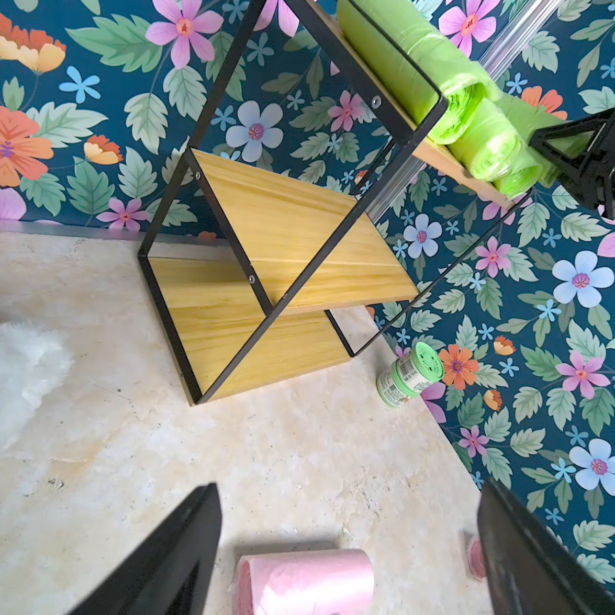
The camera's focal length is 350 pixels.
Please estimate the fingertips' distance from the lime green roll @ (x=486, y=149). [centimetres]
27.1 cm
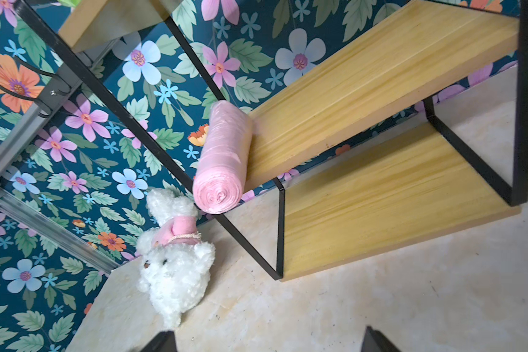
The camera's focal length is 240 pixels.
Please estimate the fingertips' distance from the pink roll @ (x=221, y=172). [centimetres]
14.8 cm
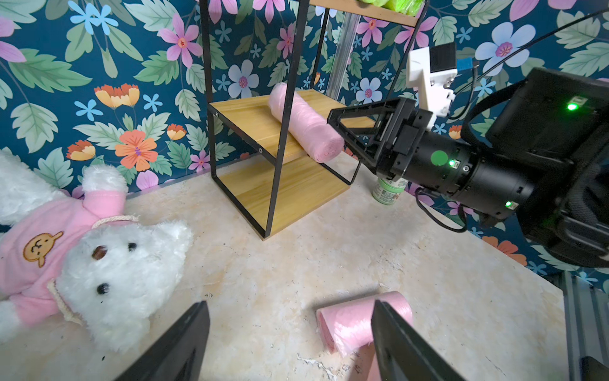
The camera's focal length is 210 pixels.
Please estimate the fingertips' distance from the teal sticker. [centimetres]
19.3 cm
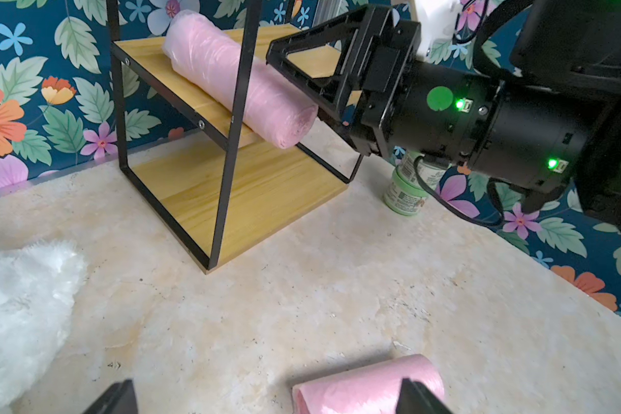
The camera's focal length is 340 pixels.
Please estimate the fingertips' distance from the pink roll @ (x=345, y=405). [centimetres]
22.7 cm
